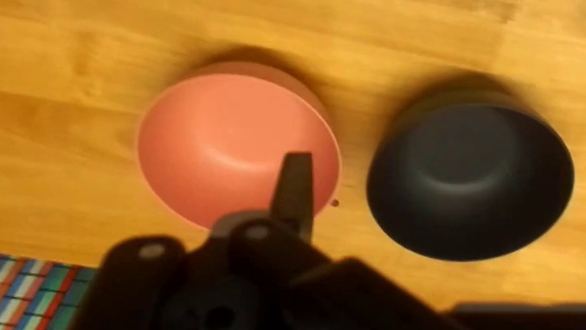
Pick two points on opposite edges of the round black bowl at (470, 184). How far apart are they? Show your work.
Physical span ~ 17.5 cm
Edges: (367, 178), (574, 178)
Apparent span = 574 - 367 = 207 px
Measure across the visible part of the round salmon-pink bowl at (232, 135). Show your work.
Physical span ~ 16.7 cm
Edges: (138, 154), (333, 132)
Apparent span = sqrt((333 - 138)**2 + (154 - 132)**2) = 196 px
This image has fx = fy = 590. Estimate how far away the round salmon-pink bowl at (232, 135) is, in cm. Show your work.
Distance from the camera = focal length * physical span / apparent span = 590 * 16.7 / 196 = 50.3 cm
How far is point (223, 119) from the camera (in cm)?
54.0
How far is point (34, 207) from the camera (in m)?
0.617
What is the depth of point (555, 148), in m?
0.500
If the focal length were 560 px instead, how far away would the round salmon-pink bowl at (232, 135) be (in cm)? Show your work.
Distance from the camera = focal length * physical span / apparent span = 560 * 16.7 / 196 = 47.7 cm
